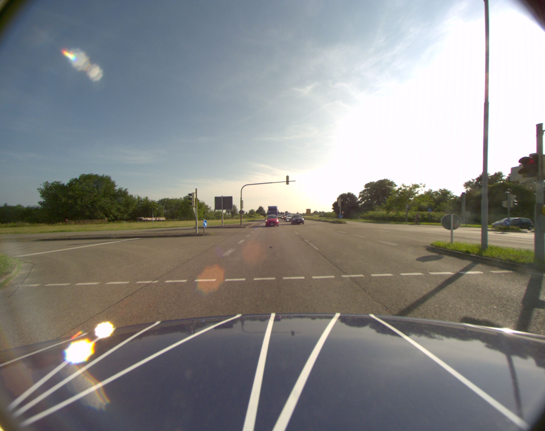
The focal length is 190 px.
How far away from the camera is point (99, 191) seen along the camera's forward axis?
57488 mm

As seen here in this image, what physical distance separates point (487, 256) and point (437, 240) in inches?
228

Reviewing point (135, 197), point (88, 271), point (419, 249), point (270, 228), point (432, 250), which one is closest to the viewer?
point (88, 271)

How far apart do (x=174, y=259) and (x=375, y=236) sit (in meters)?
11.9

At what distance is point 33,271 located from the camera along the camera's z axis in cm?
638

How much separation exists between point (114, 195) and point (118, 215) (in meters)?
7.38

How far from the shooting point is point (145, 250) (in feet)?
31.5

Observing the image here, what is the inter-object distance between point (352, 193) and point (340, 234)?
70.6m

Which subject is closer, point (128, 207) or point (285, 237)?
point (285, 237)

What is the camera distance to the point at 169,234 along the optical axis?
53.6 feet

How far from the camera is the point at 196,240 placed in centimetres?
1315

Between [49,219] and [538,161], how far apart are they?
79528 mm

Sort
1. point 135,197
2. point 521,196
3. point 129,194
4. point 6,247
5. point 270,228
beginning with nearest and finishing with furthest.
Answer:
point 6,247 < point 270,228 < point 521,196 < point 129,194 < point 135,197

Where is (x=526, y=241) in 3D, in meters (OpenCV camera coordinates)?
(13.97, 1.31, 10.56)

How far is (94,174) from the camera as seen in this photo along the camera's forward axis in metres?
58.2

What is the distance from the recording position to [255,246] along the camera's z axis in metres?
10.2

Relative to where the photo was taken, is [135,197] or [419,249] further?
[135,197]

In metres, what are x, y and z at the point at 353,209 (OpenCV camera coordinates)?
(32.79, -3.49, 78.06)

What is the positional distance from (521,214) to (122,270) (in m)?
63.4

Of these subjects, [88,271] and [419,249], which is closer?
[88,271]

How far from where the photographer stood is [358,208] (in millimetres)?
77389

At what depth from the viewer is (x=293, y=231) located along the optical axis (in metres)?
17.9

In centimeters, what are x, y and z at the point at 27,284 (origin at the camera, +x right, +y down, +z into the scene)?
(-653, 178, 508)
